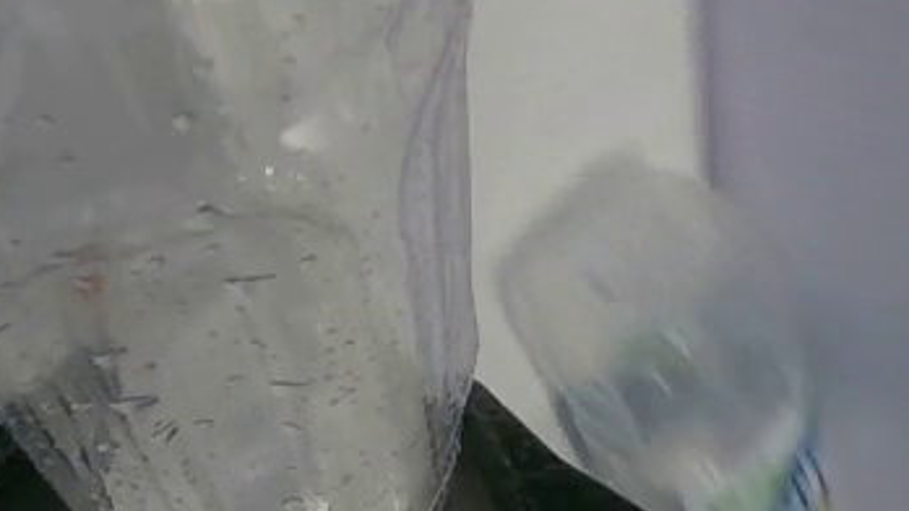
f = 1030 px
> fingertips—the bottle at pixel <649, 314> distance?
About 7.8in straight-line.
